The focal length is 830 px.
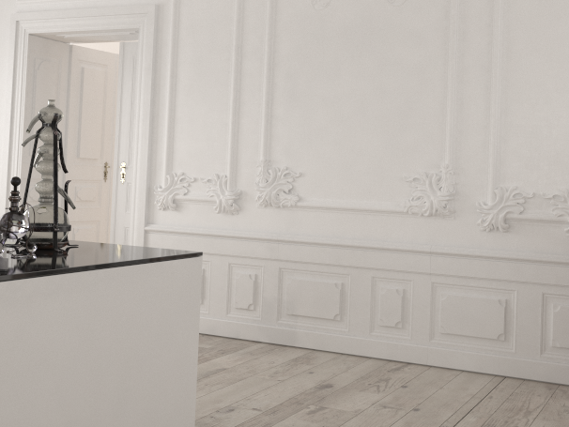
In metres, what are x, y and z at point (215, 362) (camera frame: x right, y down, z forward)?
(-0.45, 0.98, 5.57)

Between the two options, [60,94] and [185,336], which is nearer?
[185,336]

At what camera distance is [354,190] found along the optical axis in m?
5.93

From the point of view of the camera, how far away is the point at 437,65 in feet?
18.5

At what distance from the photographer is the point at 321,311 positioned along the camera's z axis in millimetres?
6048

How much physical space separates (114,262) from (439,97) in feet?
10.2

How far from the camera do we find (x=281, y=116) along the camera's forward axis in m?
6.18

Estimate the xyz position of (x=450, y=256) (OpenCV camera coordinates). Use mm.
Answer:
(1116, 288, 5610)

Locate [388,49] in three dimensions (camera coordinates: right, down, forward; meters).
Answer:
(0.73, -1.16, 5.79)

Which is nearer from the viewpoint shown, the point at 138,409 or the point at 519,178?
the point at 138,409

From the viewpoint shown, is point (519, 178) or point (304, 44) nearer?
point (519, 178)

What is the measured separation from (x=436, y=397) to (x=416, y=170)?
1.59 meters

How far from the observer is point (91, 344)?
3.15 metres

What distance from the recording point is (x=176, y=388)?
3.68 m

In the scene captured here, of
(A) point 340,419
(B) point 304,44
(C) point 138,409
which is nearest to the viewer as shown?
(C) point 138,409

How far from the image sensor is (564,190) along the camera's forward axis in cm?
526

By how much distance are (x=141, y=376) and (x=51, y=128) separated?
1141mm

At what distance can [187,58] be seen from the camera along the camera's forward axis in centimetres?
655

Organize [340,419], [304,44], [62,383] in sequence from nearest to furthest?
[62,383]
[340,419]
[304,44]

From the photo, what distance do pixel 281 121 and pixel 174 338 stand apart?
286cm

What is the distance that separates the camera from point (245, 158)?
6.33 meters

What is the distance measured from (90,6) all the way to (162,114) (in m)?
1.22

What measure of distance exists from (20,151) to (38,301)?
15.7 ft
